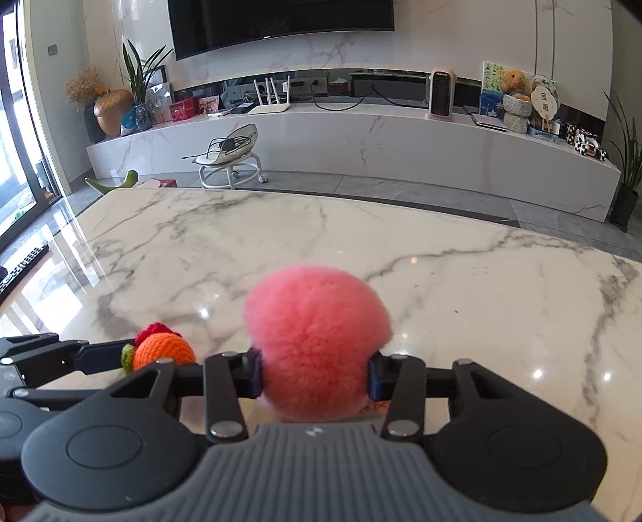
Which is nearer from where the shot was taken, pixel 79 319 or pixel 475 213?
pixel 79 319

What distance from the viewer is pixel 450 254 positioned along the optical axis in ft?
0.898

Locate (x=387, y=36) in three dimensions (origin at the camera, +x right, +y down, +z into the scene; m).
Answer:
(0.329, -1.097, 1.061)

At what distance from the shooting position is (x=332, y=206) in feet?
1.159

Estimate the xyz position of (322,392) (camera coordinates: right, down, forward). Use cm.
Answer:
(0.2, 4.6, 10.7)

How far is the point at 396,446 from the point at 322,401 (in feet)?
0.199

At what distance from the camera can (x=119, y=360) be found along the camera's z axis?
0.514ft

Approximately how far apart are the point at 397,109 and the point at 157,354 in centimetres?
137.0

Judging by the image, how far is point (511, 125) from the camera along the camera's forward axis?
102.0 centimetres

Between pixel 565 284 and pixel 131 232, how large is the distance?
20.88 inches

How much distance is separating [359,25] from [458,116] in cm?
61.0

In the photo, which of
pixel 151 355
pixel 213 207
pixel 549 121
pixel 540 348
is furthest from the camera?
pixel 549 121

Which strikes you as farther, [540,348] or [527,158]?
[527,158]

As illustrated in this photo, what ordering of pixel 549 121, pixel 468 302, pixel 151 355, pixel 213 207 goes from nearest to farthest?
pixel 151 355
pixel 468 302
pixel 213 207
pixel 549 121

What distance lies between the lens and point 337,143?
126.4cm

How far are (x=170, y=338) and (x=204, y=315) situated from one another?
0.245 ft

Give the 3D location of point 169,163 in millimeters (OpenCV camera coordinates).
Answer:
(-905, -662, 1613)

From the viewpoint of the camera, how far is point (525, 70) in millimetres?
913

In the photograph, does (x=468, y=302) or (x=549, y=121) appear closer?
(x=468, y=302)

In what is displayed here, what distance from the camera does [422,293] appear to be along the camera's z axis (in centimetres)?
24.0

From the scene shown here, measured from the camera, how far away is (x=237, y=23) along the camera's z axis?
1.088 m

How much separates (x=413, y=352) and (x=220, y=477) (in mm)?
181

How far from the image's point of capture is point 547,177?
3.305 ft
